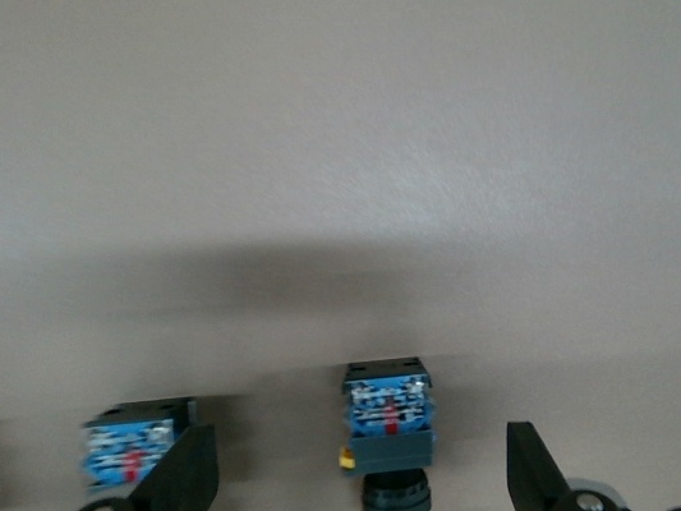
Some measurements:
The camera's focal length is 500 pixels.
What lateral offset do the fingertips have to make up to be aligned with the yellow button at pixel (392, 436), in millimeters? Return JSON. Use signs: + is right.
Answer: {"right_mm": 11}
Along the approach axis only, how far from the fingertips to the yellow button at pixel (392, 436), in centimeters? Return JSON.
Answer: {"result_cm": 2.8}
